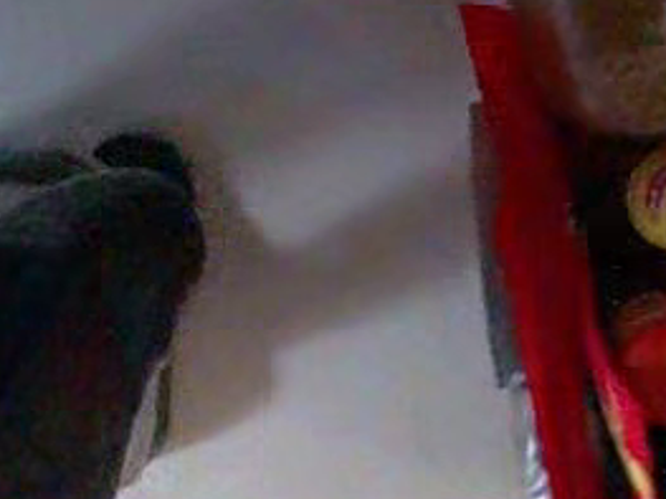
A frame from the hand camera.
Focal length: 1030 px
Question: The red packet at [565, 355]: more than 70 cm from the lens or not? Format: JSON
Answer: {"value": false}

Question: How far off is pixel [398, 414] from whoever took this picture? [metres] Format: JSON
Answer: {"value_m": 0.664}

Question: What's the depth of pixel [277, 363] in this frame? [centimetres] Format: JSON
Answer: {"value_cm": 65.7}

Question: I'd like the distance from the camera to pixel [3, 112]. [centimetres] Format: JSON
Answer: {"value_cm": 61.7}

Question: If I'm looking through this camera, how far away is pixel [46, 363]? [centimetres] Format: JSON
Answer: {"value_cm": 7.4}

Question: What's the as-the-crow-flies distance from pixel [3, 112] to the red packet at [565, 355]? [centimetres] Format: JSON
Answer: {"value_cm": 38.9}

